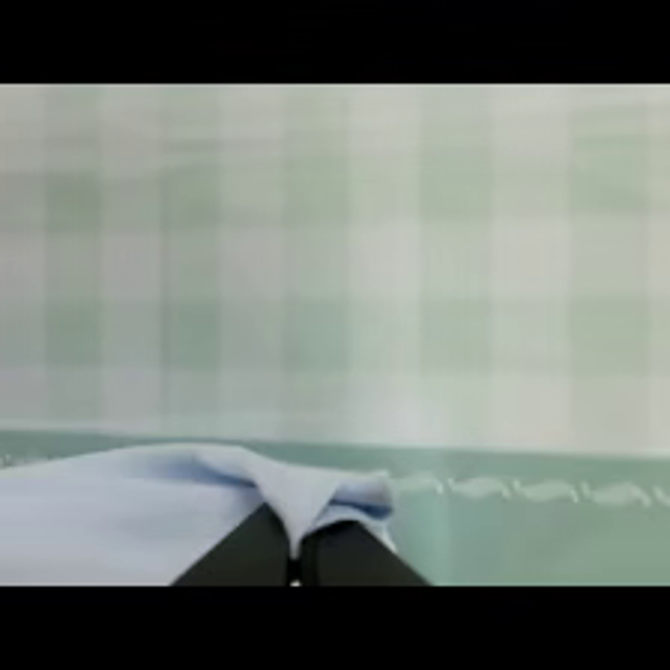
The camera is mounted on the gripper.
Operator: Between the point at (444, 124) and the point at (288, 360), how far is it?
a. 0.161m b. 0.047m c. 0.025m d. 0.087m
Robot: a
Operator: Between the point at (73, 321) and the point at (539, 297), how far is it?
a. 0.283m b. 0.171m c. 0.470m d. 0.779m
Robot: a
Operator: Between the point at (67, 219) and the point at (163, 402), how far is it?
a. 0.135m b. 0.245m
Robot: a
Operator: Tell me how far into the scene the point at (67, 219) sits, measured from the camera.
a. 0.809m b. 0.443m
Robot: b
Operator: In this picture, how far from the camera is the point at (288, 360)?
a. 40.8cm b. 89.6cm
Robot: a
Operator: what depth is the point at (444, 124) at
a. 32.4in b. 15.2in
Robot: b
